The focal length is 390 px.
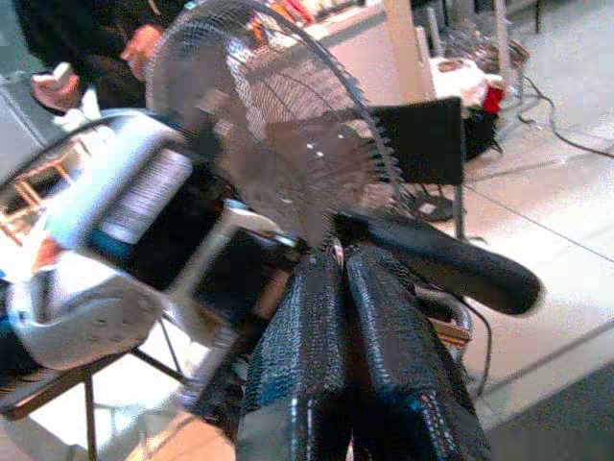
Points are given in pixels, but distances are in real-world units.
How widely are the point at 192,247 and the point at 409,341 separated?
3.45 inches

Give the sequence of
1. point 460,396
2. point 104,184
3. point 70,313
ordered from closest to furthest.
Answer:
point 460,396 < point 104,184 < point 70,313

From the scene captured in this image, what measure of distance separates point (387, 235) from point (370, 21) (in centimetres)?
126.3

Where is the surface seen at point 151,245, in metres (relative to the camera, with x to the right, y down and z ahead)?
(-0.047, 0.005, 0.114)

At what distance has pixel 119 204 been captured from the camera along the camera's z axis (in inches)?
4.41

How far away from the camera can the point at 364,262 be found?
8.4cm

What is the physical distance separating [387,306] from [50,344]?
20.9cm

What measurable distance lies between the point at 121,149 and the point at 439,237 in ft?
0.332

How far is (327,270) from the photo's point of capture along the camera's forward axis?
0.078 m

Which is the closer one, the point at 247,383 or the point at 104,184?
the point at 247,383

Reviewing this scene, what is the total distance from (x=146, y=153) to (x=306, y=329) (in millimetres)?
84

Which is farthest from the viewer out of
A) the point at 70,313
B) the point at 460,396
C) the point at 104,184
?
the point at 70,313

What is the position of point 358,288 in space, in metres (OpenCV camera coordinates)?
(0.010, 0.012, 0.075)

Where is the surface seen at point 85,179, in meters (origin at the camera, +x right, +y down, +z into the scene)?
(-0.065, -0.014, 0.111)

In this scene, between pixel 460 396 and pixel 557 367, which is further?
pixel 557 367

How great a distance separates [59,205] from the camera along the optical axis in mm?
109

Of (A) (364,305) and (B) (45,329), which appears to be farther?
(B) (45,329)

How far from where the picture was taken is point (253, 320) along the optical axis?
0.138 m

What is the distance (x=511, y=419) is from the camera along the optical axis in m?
0.334

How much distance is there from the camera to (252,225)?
159 millimetres

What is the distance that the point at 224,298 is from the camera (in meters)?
0.139

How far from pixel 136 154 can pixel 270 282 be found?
2.46 inches

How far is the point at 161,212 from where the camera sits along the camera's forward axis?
0.114 m
